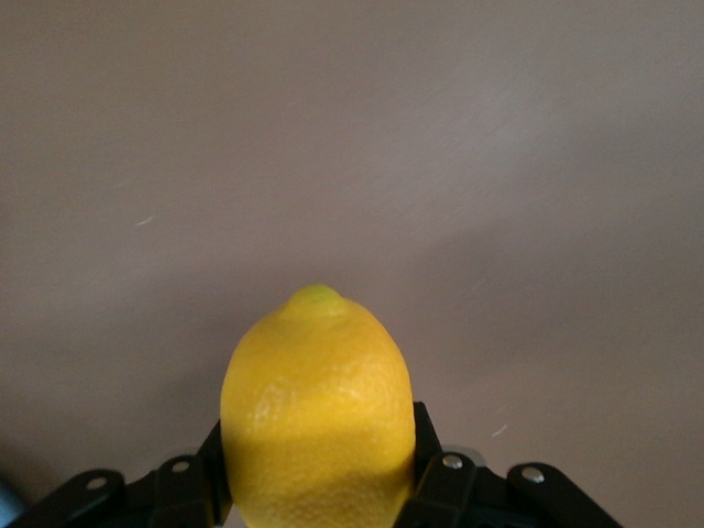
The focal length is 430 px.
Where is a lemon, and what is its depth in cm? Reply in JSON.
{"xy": [316, 400], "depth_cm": 10.9}
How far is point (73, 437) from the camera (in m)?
0.272
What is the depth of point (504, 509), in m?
0.102
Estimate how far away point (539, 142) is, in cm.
26.5
